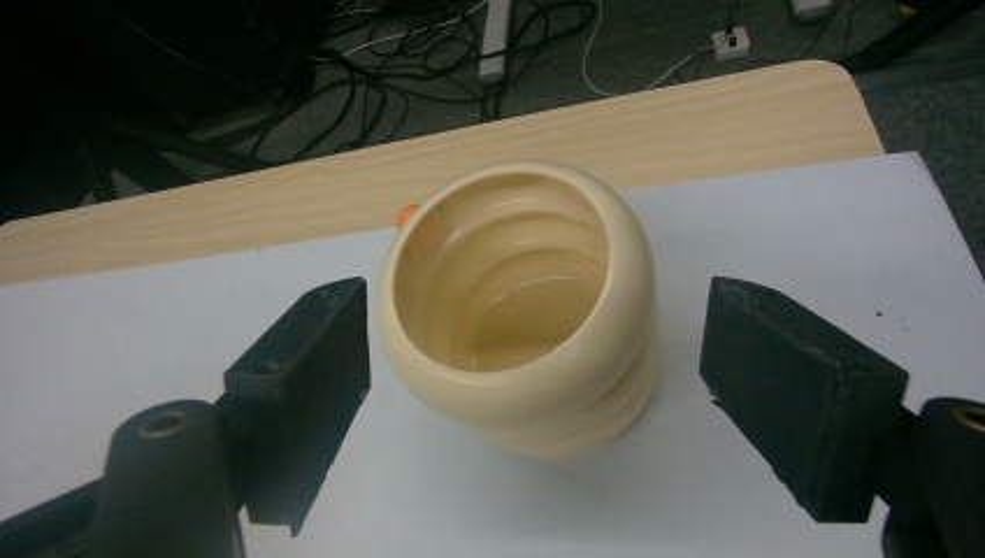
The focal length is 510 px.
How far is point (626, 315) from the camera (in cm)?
15.9
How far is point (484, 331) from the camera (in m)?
0.251
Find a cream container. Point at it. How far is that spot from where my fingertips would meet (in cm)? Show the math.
Where the fingertips would meet: at (531, 307), depth ≈ 11.2 cm
Cream container: at (519, 280), depth ≈ 25.2 cm
Ahead = object depth − fingertip depth = 25.2 − 11.2 = 14.0 cm
Right of the fingertips ≈ 0.5 cm
Down from the fingertips ≈ -0.6 cm
Total distance = √(ahead² + right² + down²) = √(14.0² + 0.5² + (-0.6)²) = 14.0 cm
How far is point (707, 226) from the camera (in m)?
0.264
